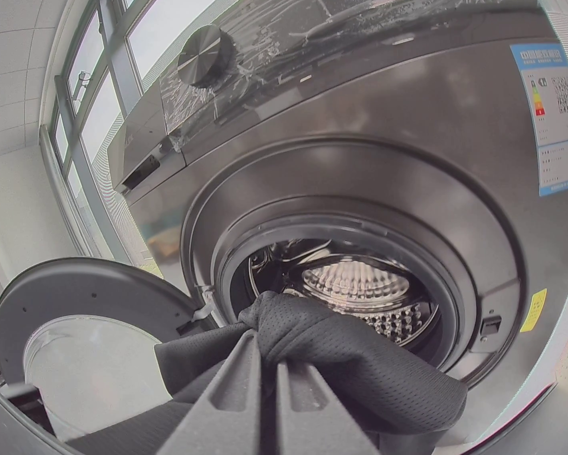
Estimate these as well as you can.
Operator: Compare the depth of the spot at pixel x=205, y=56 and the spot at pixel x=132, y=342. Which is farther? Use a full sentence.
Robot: Measured from the camera, the farther of the spot at pixel x=205, y=56 and the spot at pixel x=132, y=342 is the spot at pixel x=132, y=342.
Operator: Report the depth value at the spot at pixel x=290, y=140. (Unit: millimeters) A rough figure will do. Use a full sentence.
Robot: The spot at pixel x=290, y=140 sits 161 mm from the camera.
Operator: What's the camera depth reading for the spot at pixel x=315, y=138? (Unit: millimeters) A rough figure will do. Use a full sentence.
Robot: The range from the camera to the spot at pixel x=315, y=138 is 154 mm.
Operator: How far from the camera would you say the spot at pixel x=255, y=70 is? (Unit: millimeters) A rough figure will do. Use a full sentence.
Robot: The estimated depth of the spot at pixel x=255, y=70 from the camera is 136 mm.
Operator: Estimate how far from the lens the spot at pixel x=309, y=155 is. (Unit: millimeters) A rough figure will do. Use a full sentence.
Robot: The camera sees the spot at pixel x=309, y=155 at a depth of 164 mm.
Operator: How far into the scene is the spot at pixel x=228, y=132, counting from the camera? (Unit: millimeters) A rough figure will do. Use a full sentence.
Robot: The distance from the camera to the spot at pixel x=228, y=132 is 175 mm.
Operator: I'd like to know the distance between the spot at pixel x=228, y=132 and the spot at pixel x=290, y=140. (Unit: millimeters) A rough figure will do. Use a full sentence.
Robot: The 3D distance between the spot at pixel x=228, y=132 and the spot at pixel x=290, y=140 comes to 60 mm.
